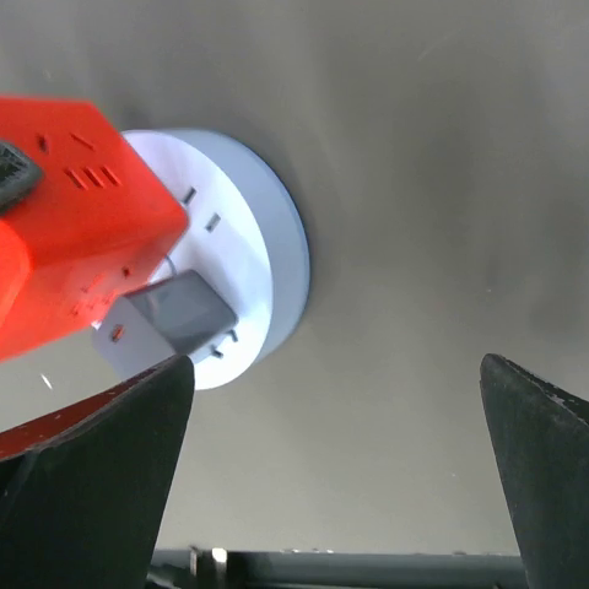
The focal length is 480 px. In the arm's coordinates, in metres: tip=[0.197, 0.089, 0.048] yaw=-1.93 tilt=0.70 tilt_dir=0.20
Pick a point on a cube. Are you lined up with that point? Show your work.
Cube: pixel (54, 221)
Spot straight below the gripper: (382, 321)
Gap right in the image ≈ -0.064 m
Gap up in the image ≈ 0.045 m
Image right, in the arm's axes = (cos(yaw), sin(yaw)) = (cos(-1.93), sin(-1.93)) = (-0.352, -0.936)
Image up, in the arm's axes = (-sin(yaw), cos(yaw)) = (0.936, -0.352)
Move = gap right · image right + gap up · image up = -0.064 · (-0.352, -0.936) + 0.045 · (0.936, -0.352) = (0.065, 0.044) m
Target = tip + move = (0.197, 0.089) + (0.065, 0.044) = (0.262, 0.133) m
Distance to move = √(0.065² + 0.044²) = 0.078 m
Lined up (within 0.02 m)? 0.078 ≥ 0.02, so no
